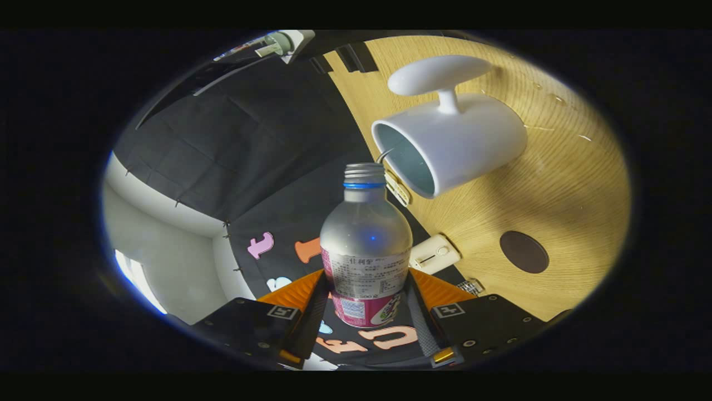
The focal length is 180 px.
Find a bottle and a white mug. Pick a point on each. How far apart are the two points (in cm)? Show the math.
Bottle: at (367, 234), depth ≈ 9.9 cm
White mug: at (456, 137), depth ≈ 7.9 cm
Offset in the image plane ≈ 7.5 cm
Depth offset = 9.9 - 7.9 = 2.0 cm
Total distance = sqrt(offset in the image plane^2 + depth offset^2) = sqrt(7.5^2 + 2.0^2) = 7.8 cm
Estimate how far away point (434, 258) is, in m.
0.48
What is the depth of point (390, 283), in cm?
10.7
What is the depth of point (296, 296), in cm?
9.5
